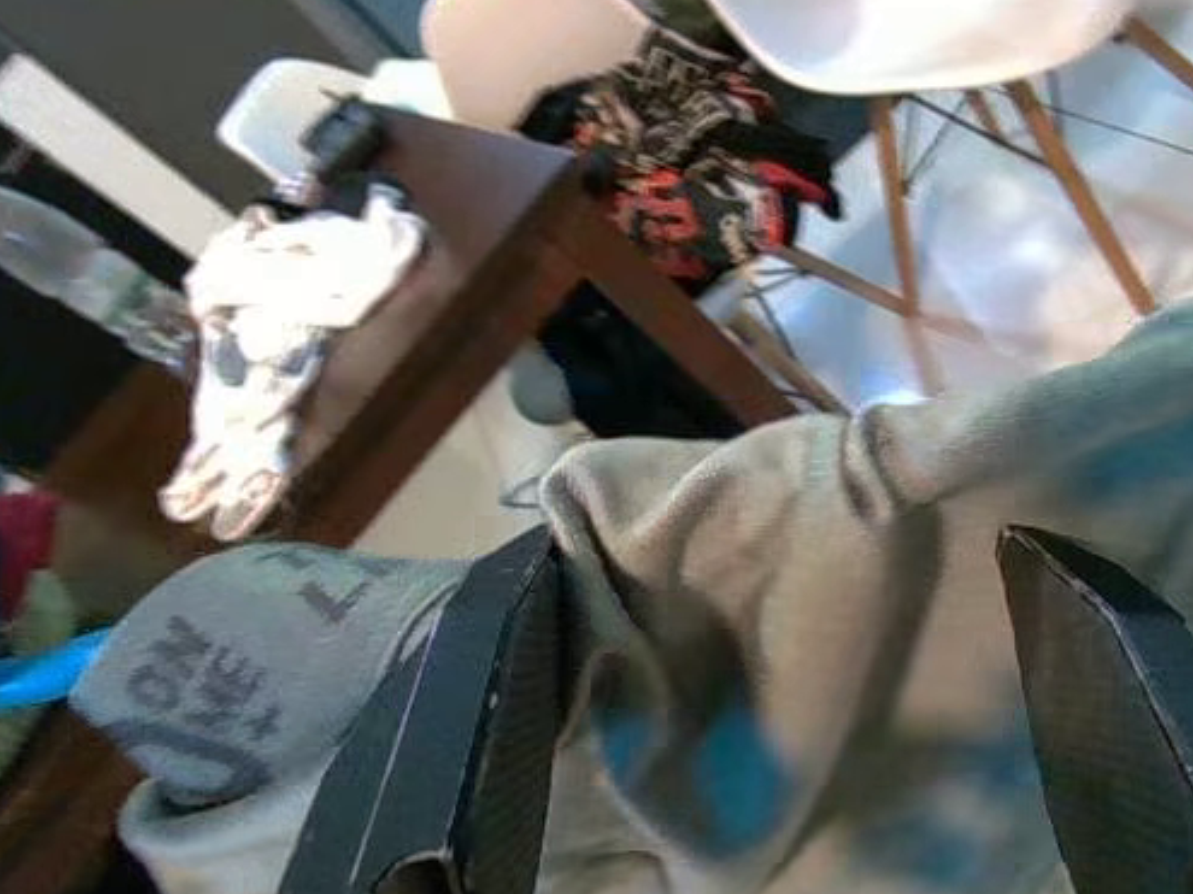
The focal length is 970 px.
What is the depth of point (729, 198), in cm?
98.1
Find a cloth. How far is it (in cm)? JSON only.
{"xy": [275, 283], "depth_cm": 81.7}
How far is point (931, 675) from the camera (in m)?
0.117
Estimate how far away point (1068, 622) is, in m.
0.092
